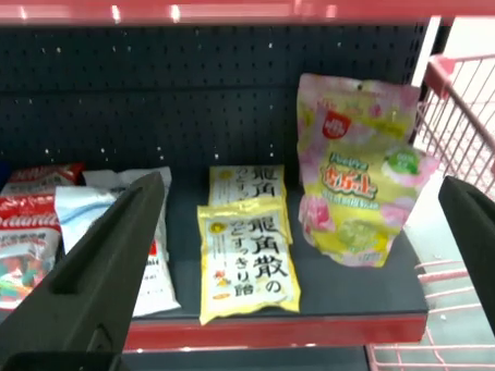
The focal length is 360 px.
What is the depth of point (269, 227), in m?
0.510
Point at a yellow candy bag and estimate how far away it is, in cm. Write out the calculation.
Pixel: (248, 270)
Endpoints: (202, 264), (288, 253)
Size in pixels = sqrt((288 - 202)^2 + (264 - 253)^2) = 87 px
Real size ≈ 11.3 cm
Distance = focal length * real size / size in pixels = 360 * 11.3 / 87 = 46.8 cm
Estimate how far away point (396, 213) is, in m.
0.422
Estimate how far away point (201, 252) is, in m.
0.504
